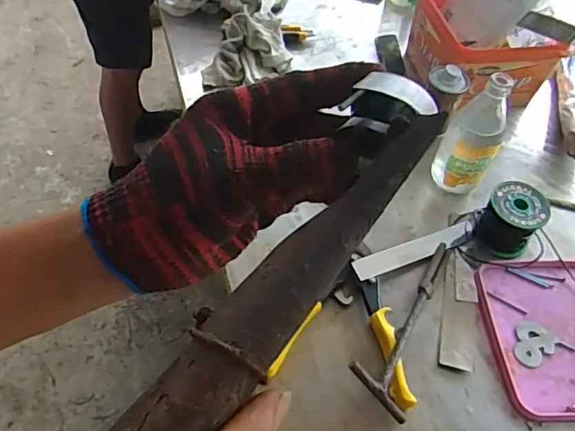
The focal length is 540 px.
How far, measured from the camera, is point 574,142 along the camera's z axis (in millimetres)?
748

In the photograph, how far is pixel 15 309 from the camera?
281 mm

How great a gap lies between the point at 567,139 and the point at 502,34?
0.574 feet

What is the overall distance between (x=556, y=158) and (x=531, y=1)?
222 millimetres

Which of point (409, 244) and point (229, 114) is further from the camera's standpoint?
point (409, 244)

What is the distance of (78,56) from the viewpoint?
1.978 metres

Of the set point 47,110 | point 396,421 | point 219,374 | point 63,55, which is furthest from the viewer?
point 63,55

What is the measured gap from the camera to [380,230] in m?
0.674

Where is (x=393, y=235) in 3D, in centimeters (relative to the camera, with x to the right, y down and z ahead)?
(13.3, 2.5, 67.3)

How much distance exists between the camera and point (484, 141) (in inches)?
25.47

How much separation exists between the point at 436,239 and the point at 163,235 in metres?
0.472

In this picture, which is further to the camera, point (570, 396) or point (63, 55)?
point (63, 55)

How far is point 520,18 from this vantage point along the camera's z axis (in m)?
0.755

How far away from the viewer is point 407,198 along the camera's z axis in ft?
2.349

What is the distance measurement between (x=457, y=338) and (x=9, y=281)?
466mm

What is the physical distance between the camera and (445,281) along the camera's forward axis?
63.1 centimetres

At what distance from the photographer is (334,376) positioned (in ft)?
1.833

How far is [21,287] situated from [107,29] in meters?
1.065

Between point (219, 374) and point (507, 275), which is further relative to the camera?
point (507, 275)

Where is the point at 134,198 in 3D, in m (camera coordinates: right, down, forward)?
(-0.075, -0.008, 0.263)

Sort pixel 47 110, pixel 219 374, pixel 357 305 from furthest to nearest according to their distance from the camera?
pixel 47 110 > pixel 357 305 > pixel 219 374

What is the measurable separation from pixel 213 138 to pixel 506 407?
1.485ft

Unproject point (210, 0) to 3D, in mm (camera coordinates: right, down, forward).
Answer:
(-129, -362, 903)
